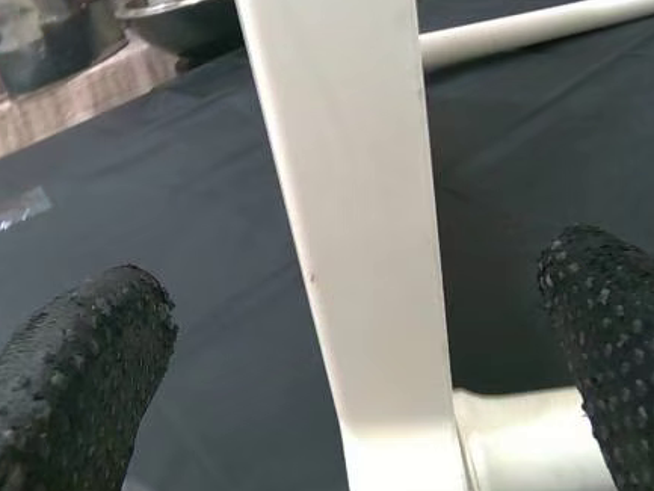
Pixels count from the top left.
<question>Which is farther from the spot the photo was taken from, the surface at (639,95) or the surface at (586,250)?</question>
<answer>The surface at (639,95)</answer>
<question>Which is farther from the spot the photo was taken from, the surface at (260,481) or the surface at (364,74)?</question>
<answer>The surface at (260,481)</answer>
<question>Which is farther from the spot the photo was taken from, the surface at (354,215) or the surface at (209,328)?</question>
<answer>The surface at (209,328)</answer>
